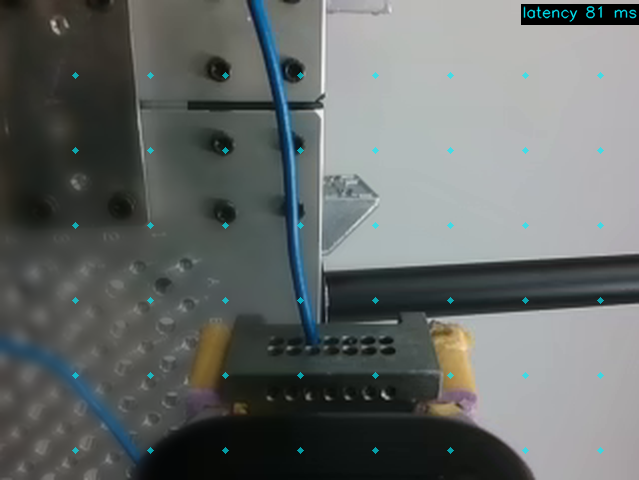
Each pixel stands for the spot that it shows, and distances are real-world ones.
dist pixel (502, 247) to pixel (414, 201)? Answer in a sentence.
The direct distance between pixel (502, 247) and pixel (414, 201) works out to 61 millimetres.
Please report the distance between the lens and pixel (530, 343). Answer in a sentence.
Seen from the camera, pixel (530, 343) lies at a depth of 374 millimetres.
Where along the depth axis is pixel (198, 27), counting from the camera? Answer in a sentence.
Relative to the camera, pixel (198, 27) sits at a depth of 242 millimetres.
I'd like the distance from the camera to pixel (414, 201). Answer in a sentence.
From where the picture was taken, pixel (414, 201) is about 323 millimetres away.
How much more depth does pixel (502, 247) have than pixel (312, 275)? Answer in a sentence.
Measured from the camera, pixel (502, 247) sits behind pixel (312, 275) by 59 millimetres.
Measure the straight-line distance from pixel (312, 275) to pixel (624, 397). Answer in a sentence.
The actual distance between pixel (312, 275) and pixel (624, 397) is close to 251 millimetres.
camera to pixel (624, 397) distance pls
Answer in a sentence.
Pixel (624, 397) appears at a camera distance of 397 millimetres.
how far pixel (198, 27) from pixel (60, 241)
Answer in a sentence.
A string stretched from pixel (198, 27) to pixel (60, 241) would measure 106 millimetres.
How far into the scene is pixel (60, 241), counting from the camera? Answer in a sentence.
In camera coordinates, pixel (60, 241) has a depth of 257 millimetres.
